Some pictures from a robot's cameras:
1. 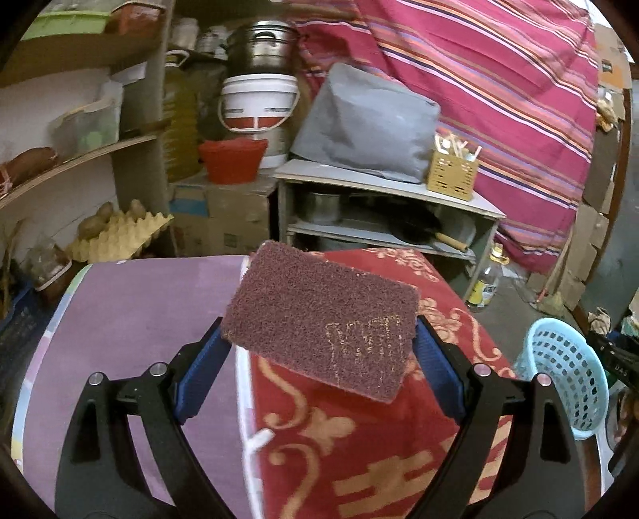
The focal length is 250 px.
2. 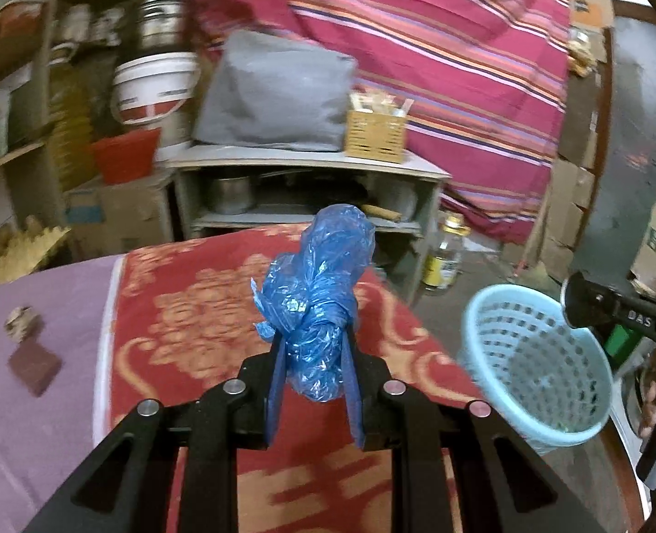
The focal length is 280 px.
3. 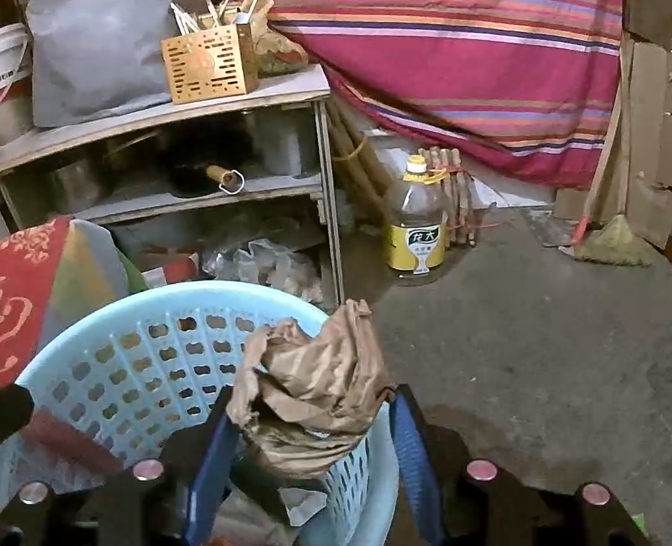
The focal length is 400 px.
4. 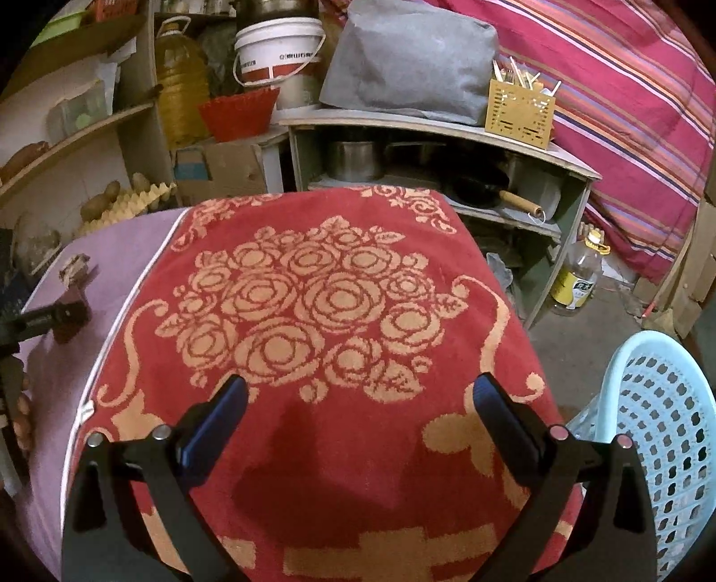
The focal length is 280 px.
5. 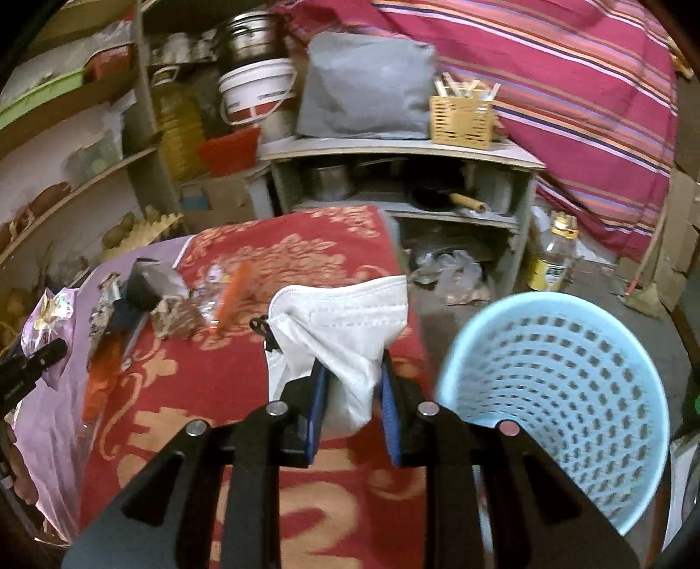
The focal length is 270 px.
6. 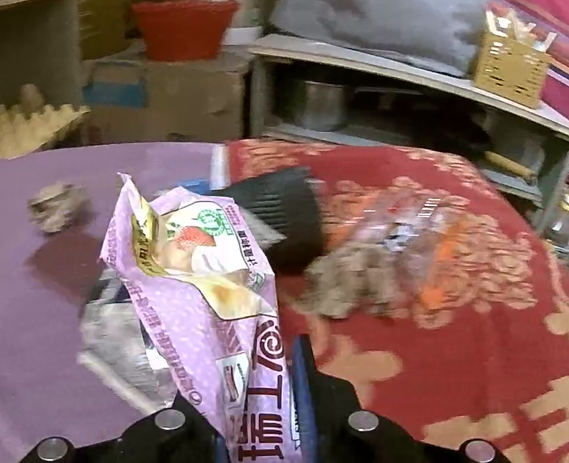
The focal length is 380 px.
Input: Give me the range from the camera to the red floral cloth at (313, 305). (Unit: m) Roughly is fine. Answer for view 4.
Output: About 0.20 m.
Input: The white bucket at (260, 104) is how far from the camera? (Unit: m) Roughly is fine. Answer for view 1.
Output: About 0.75 m.
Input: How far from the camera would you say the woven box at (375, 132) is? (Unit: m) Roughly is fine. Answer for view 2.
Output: About 0.69 m.
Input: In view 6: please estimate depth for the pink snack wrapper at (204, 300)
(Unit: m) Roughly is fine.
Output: About 0.10 m.
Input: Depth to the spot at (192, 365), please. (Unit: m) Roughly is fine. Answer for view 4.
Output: About 0.16 m.
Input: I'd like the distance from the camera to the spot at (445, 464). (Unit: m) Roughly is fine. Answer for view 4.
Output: About 0.11 m.
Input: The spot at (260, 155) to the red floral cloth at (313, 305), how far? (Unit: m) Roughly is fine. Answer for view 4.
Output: About 0.47 m.
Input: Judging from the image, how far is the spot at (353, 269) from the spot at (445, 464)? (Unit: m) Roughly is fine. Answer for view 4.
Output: About 0.16 m.
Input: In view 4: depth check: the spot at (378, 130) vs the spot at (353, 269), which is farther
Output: The spot at (378, 130).
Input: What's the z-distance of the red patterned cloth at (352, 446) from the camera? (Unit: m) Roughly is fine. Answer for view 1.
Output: About 0.18 m.
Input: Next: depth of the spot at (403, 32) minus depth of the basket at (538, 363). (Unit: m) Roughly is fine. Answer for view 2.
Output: About 0.42 m.
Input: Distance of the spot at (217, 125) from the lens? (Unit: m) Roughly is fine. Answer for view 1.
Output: About 0.86 m.
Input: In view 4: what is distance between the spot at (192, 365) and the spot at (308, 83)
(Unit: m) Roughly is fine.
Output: About 0.88 m.
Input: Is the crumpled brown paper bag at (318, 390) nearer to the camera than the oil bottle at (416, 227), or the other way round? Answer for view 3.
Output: The crumpled brown paper bag.
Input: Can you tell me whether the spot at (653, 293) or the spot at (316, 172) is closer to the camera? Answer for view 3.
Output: The spot at (316, 172).
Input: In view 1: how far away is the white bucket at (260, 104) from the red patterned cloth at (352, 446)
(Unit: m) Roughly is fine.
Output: About 0.94 m.
